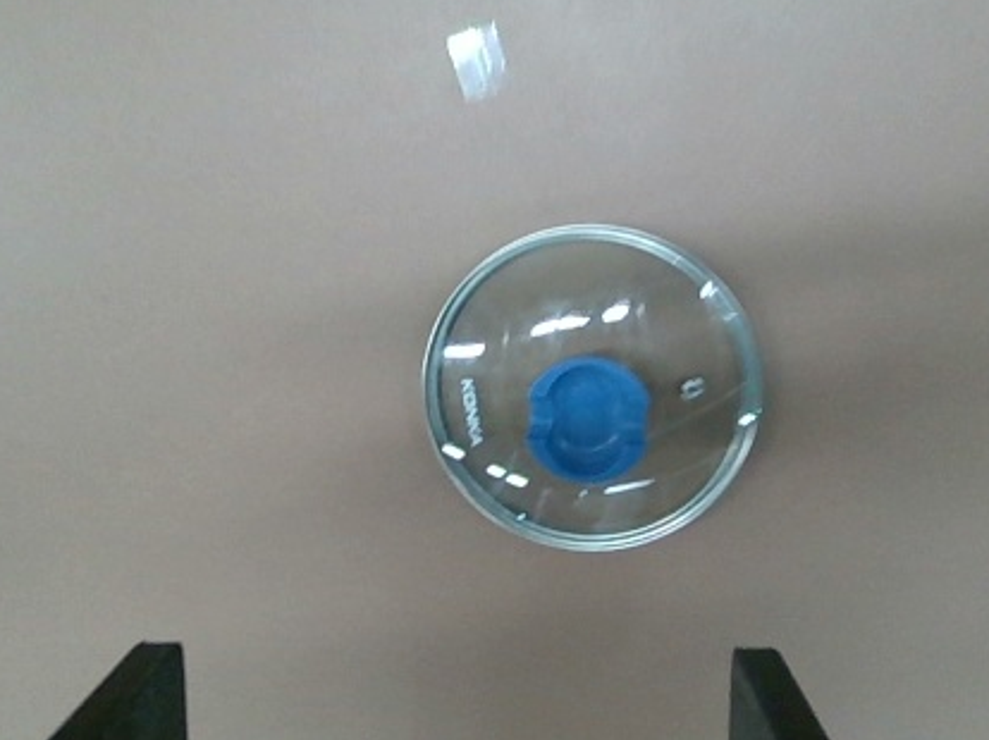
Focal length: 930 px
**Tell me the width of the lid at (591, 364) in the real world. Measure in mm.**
169 millimetres.

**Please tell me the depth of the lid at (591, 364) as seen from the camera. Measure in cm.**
44 centimetres.

